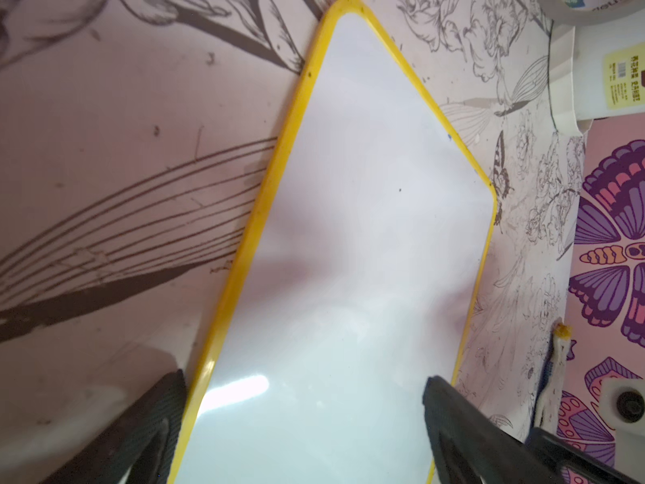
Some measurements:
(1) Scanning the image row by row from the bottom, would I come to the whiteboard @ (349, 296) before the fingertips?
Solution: no
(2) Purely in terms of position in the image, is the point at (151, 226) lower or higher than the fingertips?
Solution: higher
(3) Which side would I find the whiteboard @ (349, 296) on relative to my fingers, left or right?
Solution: right
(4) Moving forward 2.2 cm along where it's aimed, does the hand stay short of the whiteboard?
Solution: yes
